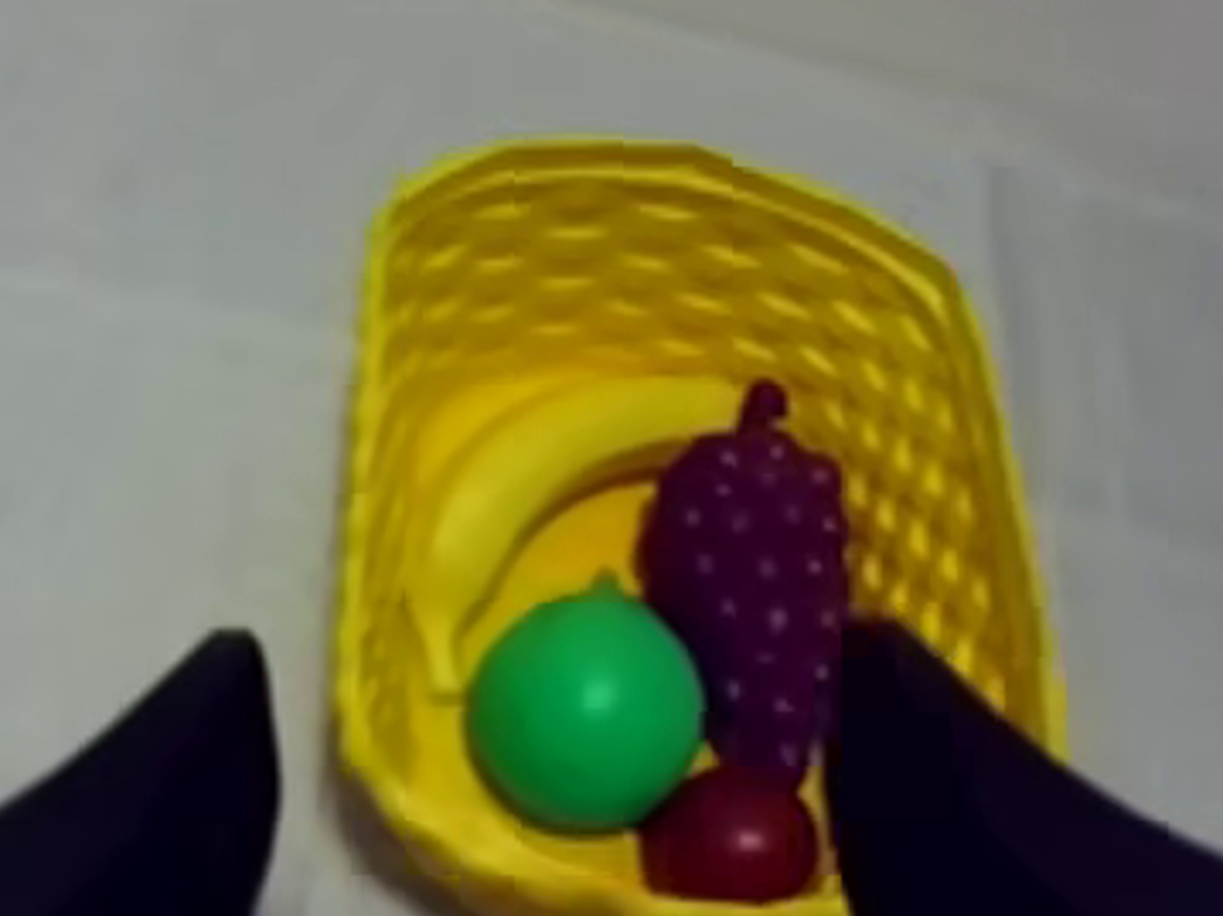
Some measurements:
Where in the image can you see a banana? Answer: (516, 481)
Where in the image do you see the grapes, and how far from the camera (in centimeters)? Answer: (747, 566), 37cm
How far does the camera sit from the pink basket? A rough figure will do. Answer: Pink basket not found.
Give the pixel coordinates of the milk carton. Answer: Not in the image.
